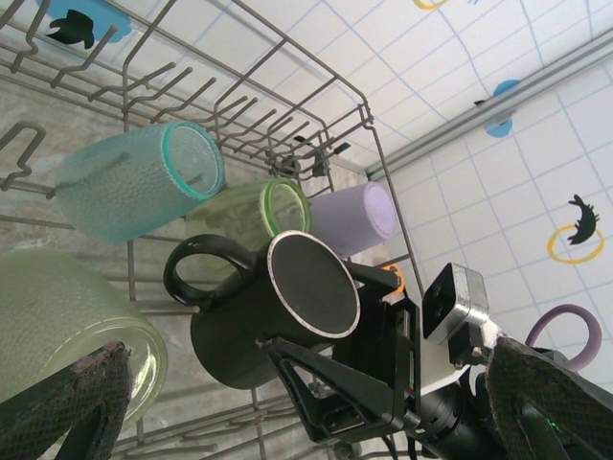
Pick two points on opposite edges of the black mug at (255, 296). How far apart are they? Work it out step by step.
Real size ~ 11.4 cm
Opposite edges: (190, 329), (336, 256)
Size in pixels = sqrt((336 - 190)**2 + (329 - 256)**2) = 163 px
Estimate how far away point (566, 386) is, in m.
0.068
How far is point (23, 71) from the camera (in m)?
0.330
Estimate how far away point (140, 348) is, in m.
0.175
